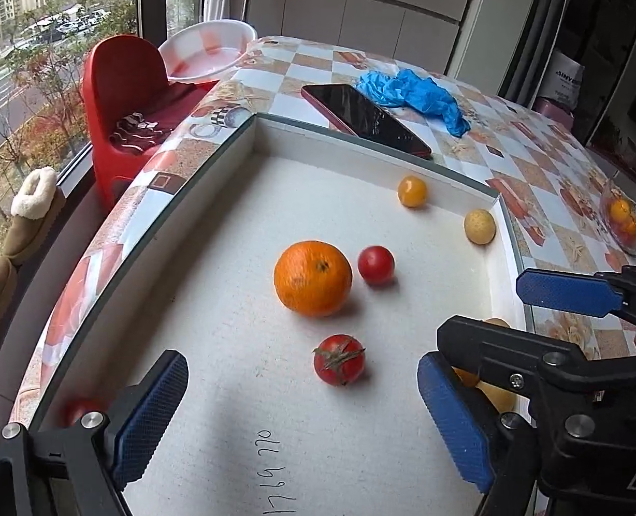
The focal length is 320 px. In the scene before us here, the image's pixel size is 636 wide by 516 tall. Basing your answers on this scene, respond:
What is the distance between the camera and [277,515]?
0.326ft

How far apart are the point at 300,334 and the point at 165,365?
76 mm

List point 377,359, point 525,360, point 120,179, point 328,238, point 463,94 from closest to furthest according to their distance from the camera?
point 525,360, point 377,359, point 328,238, point 463,94, point 120,179

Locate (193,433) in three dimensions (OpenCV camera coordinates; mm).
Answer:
(-53, 76, 115)

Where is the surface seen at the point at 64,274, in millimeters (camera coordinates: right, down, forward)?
(-689, 40, 672)

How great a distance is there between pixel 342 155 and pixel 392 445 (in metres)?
0.201

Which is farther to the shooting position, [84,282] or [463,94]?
[463,94]

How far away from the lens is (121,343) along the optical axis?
0.435 ft

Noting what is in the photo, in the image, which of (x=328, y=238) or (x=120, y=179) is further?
(x=120, y=179)

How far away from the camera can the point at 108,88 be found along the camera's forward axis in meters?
0.592

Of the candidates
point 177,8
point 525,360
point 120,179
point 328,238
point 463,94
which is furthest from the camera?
point 177,8

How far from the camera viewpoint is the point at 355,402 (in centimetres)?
13.9

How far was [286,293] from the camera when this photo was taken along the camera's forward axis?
148 mm

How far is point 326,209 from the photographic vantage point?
0.721ft

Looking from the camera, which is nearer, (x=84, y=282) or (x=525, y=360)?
(x=525, y=360)

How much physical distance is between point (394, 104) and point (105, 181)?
76.8 cm

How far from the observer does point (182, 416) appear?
0.119 m

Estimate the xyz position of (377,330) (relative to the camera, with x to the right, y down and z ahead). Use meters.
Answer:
(0.032, 0.039, 0.167)

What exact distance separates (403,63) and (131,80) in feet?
2.281

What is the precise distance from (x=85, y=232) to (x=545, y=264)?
1.024 m

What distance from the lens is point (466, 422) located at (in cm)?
6.8

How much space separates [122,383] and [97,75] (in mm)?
793

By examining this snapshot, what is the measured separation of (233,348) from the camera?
14.5 centimetres
